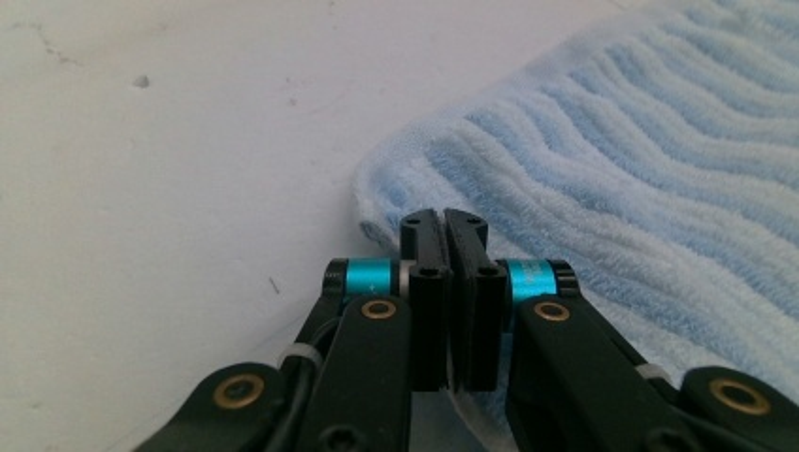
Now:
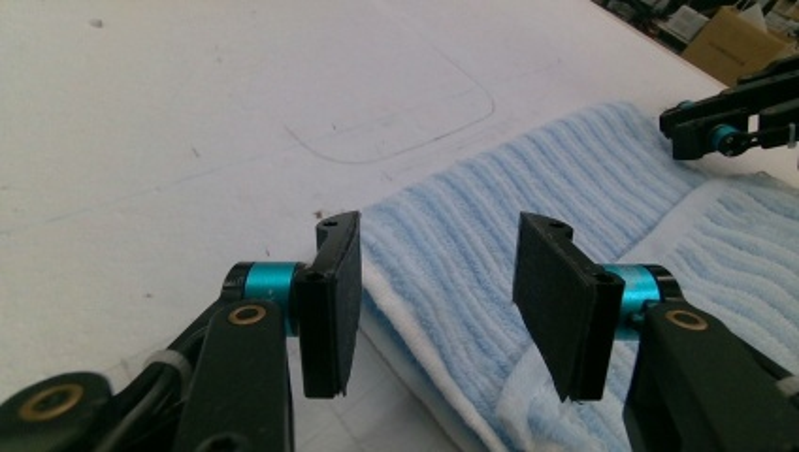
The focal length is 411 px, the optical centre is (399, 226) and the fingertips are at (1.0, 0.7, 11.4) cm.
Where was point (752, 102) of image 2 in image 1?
out of view
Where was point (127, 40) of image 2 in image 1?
[177, 98]
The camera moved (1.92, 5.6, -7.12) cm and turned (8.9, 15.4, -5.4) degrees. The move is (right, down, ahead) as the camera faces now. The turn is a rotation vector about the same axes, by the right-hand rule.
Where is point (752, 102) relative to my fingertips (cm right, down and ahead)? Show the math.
In image 1: out of view, so can't triangulate
Depth ≈ 25.5 cm
Right of the camera ≈ 22.2 cm
Down from the camera ≈ -7.8 cm
From the fingertips = (right, down, depth) − fingertips = (22.2, -7.8, 25.5) − (1.0, 0.7, 11.4) = (21.2, -8.5, 14.1) cm
Between the fingers? no
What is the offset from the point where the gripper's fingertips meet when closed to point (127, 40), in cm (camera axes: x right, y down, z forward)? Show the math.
In image 1: (177, 98)
Lens distortion: small
Without the rotation = (177, 98) rotated by (-8.9, -15.4, 5.4) degrees = (34, 118)
Disparity in x = 34 − 127 = -93 px
Pixels from centre = 34 − 399 = -365 px
Depth = (focal length × move right − pixels from centre × move ahead) / disparity = (411 × 1.92 − (-365) × (-7.12)) / (-93) = (789.12 − 2598.8) / (-93) = -1809.68 / (-93) = 19.5 cm
Right of the camera ≈ -13.1 cm
Down from the camera ≈ -8.9 cm
From the fingertips = (right, down, depth) − fingertips = (-13.1, -8.9, 19.5) − (1.0, 0.7, 11.4) = (-14.1, -9.6, 8.1) cm
Between the fingers? no
